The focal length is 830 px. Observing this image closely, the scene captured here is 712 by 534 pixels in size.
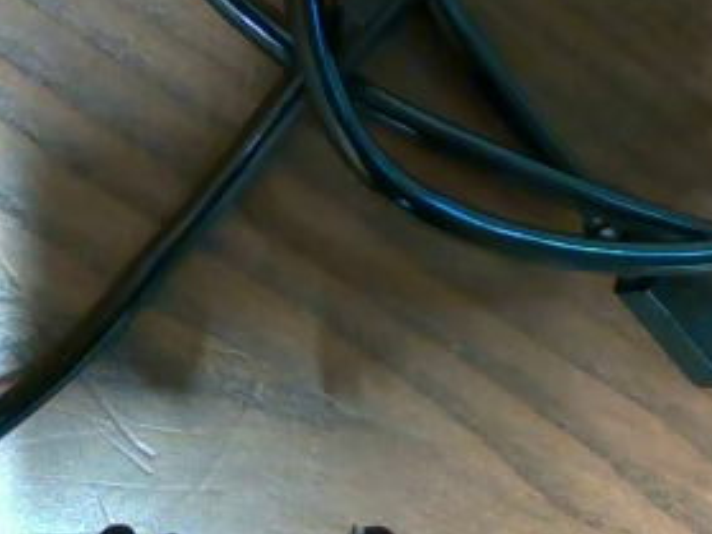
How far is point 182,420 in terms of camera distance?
0.383ft

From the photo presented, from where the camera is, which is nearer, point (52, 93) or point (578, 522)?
point (52, 93)

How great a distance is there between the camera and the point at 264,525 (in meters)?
0.123

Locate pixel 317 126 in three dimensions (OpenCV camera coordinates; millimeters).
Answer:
(-5, -19, 112)

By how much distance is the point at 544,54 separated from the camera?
11.7cm

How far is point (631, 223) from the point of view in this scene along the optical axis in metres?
0.120

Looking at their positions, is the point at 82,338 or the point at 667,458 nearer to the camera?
the point at 82,338

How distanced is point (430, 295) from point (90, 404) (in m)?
0.051

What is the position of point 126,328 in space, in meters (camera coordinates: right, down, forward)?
(-0.032, 0.008, 0.111)

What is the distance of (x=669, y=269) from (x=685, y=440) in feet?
0.110

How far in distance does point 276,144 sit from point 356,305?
0.085 feet

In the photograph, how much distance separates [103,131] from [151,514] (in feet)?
0.184

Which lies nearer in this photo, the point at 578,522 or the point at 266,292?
the point at 266,292

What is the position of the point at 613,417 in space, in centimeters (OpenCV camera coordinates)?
(3.9, 2.3, 13.3)

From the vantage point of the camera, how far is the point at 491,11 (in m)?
0.114

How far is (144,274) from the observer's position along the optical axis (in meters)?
0.109

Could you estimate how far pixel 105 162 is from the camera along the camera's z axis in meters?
0.106

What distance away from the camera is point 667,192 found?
0.126 meters

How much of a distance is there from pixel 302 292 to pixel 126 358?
0.086 ft

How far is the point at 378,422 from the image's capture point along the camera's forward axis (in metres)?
0.124
